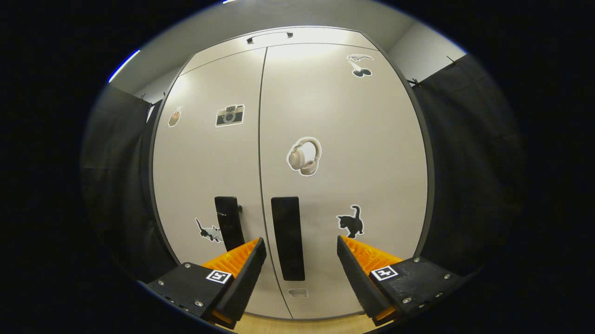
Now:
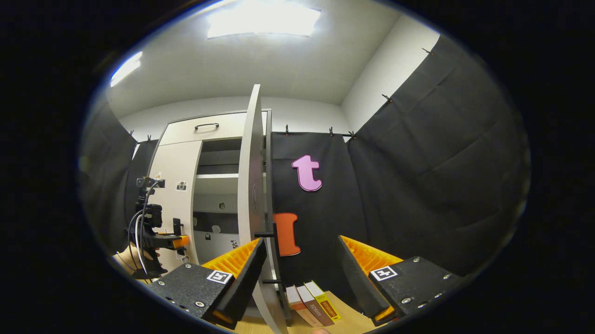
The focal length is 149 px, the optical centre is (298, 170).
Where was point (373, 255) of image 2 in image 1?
on the gripper
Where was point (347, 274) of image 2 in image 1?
on the gripper
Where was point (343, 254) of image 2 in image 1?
on the gripper
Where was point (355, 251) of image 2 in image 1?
on the gripper
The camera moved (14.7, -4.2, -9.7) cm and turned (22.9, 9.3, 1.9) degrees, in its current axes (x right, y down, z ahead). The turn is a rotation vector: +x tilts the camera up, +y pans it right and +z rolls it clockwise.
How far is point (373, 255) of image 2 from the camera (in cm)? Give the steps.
Same point in image 1: it moves with the camera, so can't triangulate
Depth ≈ 8.9 cm
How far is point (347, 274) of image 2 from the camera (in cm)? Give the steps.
Same point in image 1: it moves with the camera, so can't triangulate
Depth ≈ 8.9 cm
